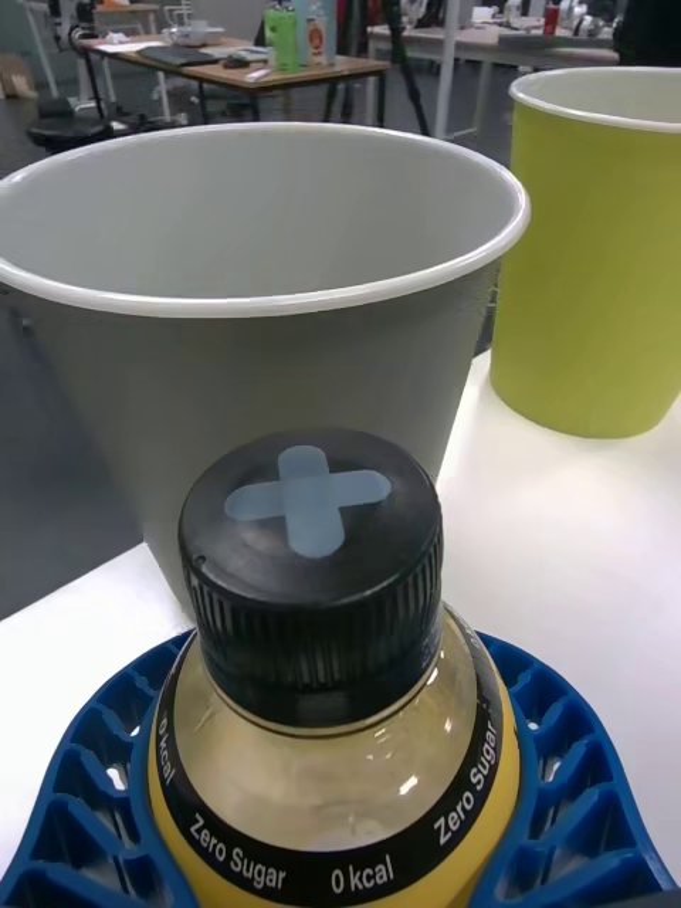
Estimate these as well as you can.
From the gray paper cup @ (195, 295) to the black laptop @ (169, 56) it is 260 cm.
